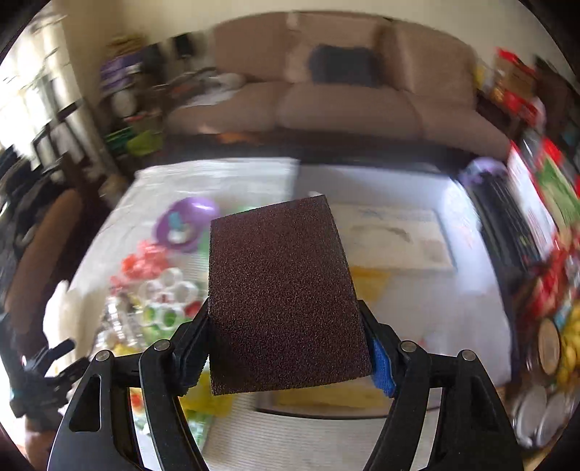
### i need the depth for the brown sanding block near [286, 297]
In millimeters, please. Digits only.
98

